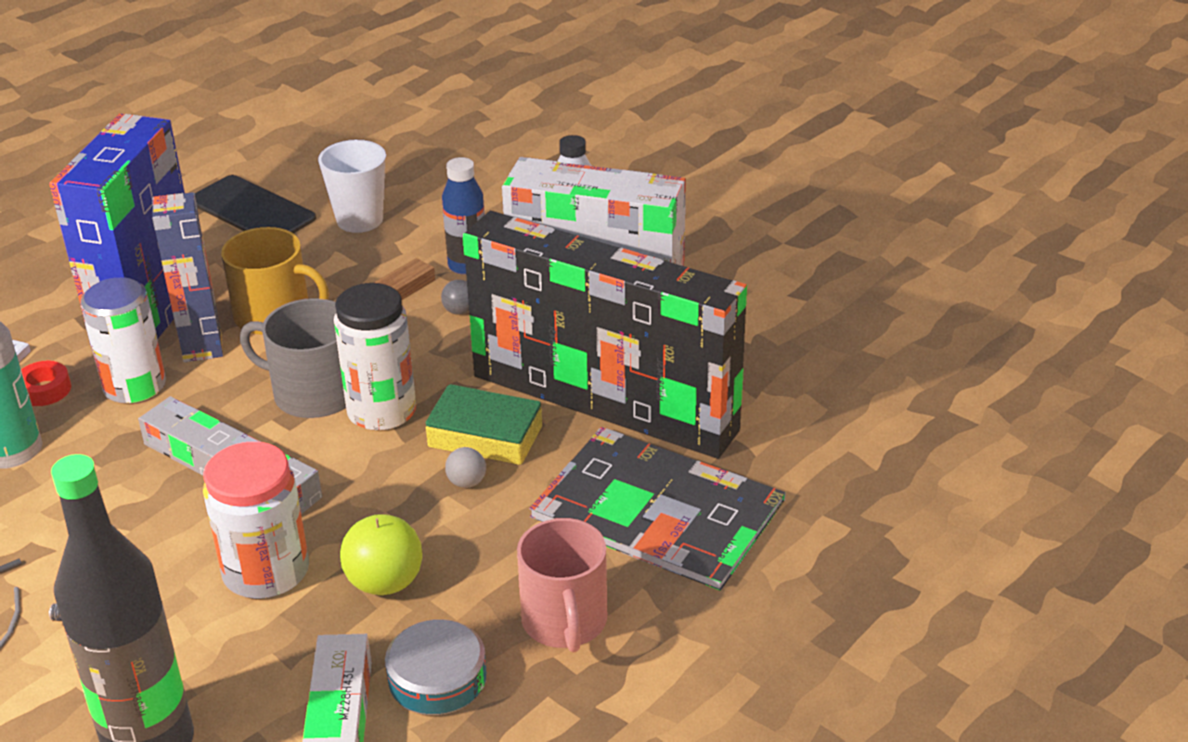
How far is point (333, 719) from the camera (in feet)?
4.413

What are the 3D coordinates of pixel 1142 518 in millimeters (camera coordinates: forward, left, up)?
(1573, -525, -141)

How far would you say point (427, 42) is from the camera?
2391 millimetres

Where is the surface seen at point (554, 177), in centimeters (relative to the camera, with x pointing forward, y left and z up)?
(167.5, 4.0, 19.7)

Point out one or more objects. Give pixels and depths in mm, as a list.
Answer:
- jar (255,519): 1444 mm
- book (662,506): 1580 mm

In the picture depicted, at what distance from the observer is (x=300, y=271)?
180.1cm

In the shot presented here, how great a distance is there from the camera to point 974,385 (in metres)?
1.738

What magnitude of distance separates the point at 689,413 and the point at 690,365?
60mm

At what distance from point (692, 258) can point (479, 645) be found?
676 millimetres

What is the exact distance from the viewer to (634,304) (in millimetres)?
1590

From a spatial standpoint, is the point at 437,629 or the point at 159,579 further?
the point at 159,579

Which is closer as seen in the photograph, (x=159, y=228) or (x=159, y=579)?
(x=159, y=579)

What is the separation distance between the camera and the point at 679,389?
63.87 inches

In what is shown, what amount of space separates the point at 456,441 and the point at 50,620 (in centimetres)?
41.9

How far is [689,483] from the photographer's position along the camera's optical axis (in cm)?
160.6

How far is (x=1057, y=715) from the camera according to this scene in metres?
1.385

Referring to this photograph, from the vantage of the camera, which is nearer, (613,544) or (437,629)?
(437,629)

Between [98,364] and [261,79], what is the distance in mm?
722
